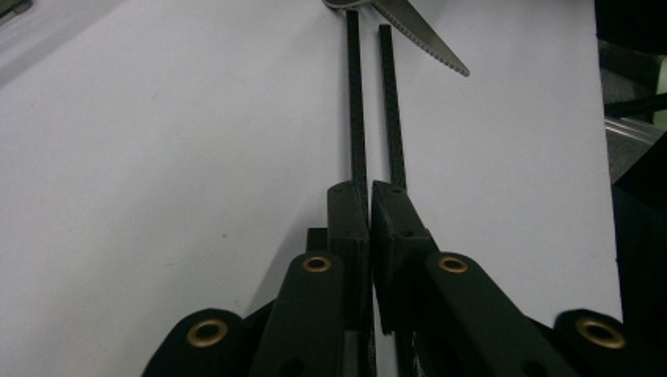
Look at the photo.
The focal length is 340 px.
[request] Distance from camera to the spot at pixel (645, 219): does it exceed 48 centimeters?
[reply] no
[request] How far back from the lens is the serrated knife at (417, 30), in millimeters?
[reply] 175 millimeters
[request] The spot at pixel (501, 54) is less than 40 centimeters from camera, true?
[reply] yes
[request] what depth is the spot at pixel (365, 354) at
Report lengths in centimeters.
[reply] 8.1 centimeters
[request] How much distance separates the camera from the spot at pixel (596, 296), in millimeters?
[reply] 114 millimeters
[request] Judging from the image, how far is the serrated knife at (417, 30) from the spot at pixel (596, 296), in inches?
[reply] 5.5 inches
